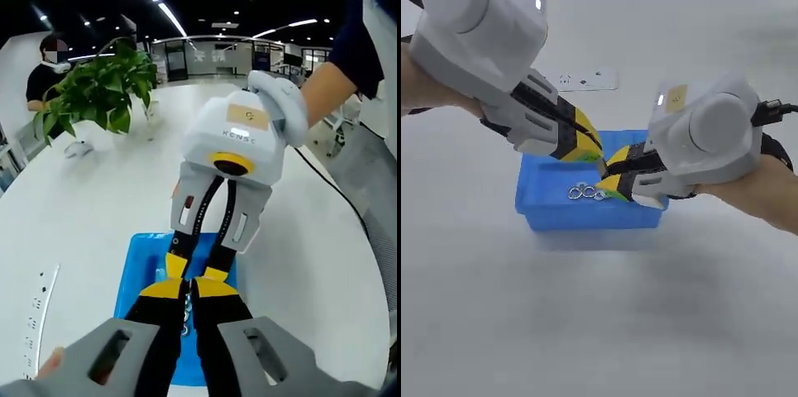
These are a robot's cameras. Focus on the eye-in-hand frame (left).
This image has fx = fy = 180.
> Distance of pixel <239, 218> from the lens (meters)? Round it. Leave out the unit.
0.15
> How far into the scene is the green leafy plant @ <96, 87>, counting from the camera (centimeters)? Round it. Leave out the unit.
29
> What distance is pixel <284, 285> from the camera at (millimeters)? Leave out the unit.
190
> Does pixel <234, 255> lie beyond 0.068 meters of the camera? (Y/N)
Y.
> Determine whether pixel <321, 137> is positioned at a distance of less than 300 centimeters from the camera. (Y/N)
Y.
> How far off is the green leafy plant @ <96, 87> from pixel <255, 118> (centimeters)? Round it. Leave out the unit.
39
